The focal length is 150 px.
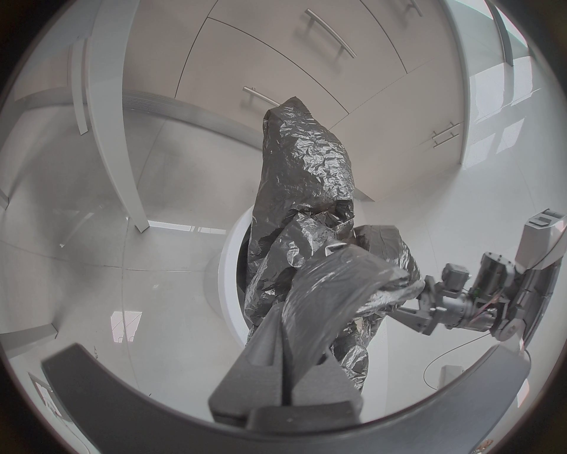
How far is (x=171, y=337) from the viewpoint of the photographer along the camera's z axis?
0.742ft

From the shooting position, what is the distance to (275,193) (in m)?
0.13

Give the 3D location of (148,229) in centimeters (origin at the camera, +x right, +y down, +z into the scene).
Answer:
(-29.7, 0.4, 27.1)

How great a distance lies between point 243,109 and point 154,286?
48.9 centimetres

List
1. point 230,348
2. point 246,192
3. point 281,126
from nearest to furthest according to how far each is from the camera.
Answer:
point 281,126, point 230,348, point 246,192

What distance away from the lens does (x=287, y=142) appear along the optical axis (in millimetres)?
129

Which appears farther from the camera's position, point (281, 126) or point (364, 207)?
point (364, 207)

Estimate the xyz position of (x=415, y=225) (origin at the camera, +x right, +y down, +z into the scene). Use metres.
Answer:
(0.851, -0.014, 0.791)

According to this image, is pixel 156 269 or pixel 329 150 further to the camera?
pixel 156 269

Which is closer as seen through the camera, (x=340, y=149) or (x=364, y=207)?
(x=340, y=149)

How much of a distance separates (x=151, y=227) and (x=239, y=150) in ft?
1.28

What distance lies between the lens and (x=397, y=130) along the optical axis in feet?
1.41

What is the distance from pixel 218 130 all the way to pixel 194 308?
554 mm

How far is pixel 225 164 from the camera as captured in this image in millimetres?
453

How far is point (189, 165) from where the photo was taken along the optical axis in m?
0.38

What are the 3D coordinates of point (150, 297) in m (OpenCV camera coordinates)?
(-0.268, 0.142, 0.231)

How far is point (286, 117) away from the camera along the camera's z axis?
137mm

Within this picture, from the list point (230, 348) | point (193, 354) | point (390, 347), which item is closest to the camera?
point (193, 354)

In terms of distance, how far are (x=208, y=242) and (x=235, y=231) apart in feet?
0.83

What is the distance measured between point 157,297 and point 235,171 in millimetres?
410

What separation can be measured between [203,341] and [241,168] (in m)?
0.50

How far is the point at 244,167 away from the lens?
19.69 inches

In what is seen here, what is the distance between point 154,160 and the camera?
1.023 ft
